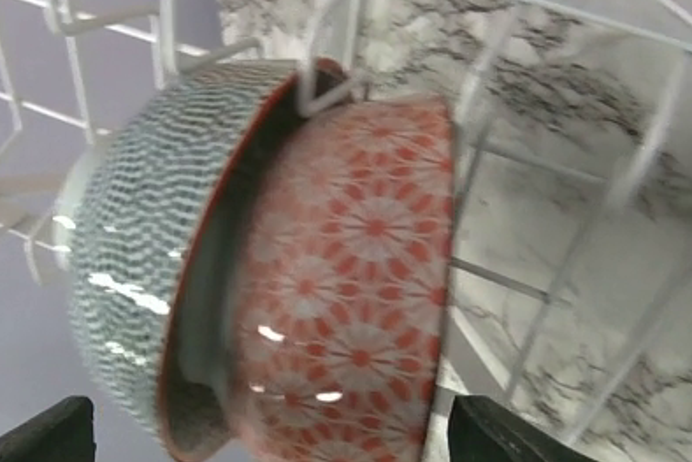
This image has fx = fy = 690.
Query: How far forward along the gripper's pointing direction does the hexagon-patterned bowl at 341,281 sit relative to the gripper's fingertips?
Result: 1.1 cm
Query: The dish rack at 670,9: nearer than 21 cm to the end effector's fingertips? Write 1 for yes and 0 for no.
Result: 1
